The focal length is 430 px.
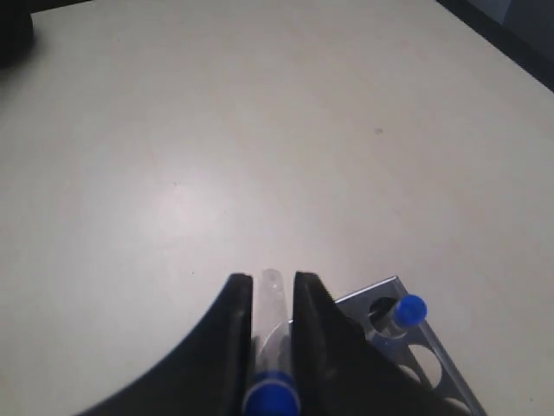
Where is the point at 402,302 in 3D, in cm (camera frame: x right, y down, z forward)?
(5.6, 5.0, 18.9)

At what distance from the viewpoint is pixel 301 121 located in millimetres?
440

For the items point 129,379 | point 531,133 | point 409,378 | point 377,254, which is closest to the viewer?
point 409,378

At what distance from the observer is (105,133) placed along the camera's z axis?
17.44 inches

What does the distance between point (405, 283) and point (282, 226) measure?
0.11 metres

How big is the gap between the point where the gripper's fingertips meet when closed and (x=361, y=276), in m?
0.22

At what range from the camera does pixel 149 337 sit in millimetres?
304

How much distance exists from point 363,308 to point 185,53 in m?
0.42

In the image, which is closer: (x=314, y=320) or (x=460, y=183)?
(x=314, y=320)

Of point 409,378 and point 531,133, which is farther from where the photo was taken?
point 531,133

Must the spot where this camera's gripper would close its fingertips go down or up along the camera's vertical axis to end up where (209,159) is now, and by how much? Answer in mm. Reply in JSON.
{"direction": "up", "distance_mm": 60}

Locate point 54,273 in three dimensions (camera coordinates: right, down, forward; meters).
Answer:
(-0.175, 0.067, 0.340)

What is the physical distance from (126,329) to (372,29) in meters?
0.44

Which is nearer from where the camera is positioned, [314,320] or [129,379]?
[314,320]

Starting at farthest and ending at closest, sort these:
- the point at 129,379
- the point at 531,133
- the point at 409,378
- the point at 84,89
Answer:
1. the point at 84,89
2. the point at 531,133
3. the point at 129,379
4. the point at 409,378

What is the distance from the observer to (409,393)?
0.215 feet

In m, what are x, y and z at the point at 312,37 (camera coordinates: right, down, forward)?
(0.045, -0.190, 0.539)

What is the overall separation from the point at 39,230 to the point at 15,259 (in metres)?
0.03

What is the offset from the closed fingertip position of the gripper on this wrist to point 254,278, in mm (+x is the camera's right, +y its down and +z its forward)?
(-17, 37, 209)

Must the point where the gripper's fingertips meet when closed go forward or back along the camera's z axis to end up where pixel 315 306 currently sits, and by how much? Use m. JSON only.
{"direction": "back", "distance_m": 0.025}

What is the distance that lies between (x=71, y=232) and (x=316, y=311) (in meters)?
0.33

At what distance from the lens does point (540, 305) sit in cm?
30.4

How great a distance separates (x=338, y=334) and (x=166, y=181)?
0.33 meters

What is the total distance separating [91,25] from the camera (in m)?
0.59

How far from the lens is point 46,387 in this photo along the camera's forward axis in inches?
11.24

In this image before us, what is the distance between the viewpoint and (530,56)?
72.8 cm

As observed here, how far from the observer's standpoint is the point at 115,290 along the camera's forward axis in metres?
0.33
